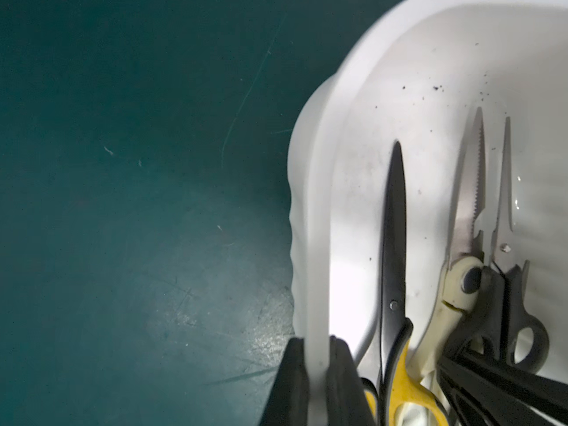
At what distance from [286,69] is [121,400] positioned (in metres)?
0.21

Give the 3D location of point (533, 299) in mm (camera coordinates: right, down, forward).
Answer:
(149, 49, 163)

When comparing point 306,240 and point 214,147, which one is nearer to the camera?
point 306,240

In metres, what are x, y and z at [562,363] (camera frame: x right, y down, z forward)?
(0.157, 0.080, 0.154)

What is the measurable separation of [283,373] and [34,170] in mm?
182

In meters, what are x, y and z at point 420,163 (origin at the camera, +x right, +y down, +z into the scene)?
(0.079, -0.027, 0.161)

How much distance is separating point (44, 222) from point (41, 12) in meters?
0.11

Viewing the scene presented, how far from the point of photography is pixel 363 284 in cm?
17.2

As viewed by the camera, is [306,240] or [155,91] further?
[155,91]

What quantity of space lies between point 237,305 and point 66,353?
0.10m

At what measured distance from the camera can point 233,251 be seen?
7.28 inches

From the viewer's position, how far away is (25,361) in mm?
196

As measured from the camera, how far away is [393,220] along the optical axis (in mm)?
164

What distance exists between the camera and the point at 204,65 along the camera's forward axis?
0.17m

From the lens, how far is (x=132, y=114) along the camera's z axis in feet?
0.58

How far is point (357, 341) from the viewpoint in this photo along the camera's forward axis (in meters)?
0.17

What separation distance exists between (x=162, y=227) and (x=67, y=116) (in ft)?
0.25

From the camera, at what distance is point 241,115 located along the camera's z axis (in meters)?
0.17

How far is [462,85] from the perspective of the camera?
14.1 cm

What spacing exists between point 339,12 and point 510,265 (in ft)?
0.57
